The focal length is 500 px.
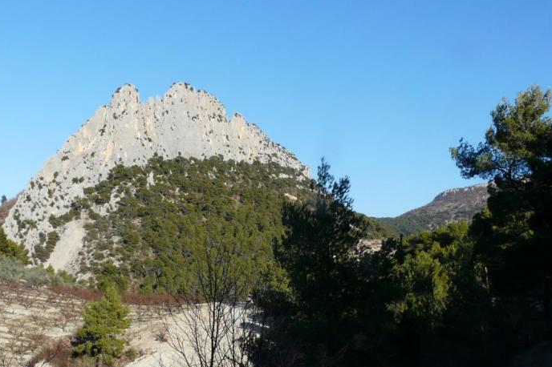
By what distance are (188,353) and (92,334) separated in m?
8.05

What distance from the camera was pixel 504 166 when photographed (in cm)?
2192

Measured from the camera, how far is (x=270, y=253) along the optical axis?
248 ft

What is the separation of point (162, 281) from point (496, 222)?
5210 cm

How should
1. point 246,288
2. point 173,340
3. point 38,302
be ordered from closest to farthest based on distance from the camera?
point 246,288 → point 173,340 → point 38,302

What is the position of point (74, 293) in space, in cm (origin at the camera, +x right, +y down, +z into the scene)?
(-2113, 1160, 5292)

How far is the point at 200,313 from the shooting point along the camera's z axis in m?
10.2

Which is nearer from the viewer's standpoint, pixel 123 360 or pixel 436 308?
pixel 436 308

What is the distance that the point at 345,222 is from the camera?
62.0ft

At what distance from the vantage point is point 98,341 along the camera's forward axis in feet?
112

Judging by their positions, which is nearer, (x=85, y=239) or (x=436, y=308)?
(x=436, y=308)

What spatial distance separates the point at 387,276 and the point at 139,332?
27749 millimetres

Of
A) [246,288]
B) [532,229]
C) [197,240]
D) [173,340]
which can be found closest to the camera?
[246,288]

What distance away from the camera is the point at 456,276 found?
2559 centimetres

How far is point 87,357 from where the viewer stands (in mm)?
33820

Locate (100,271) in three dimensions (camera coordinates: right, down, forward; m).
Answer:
(-24.60, 12.39, 70.84)

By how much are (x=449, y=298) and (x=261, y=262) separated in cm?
4332

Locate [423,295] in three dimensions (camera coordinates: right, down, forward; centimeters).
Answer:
(723, 550, 2424)

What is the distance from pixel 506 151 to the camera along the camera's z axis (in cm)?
2238

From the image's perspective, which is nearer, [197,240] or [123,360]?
[123,360]

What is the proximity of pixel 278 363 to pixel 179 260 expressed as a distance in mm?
64686

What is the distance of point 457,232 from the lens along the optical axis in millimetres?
54124

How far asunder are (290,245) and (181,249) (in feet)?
196
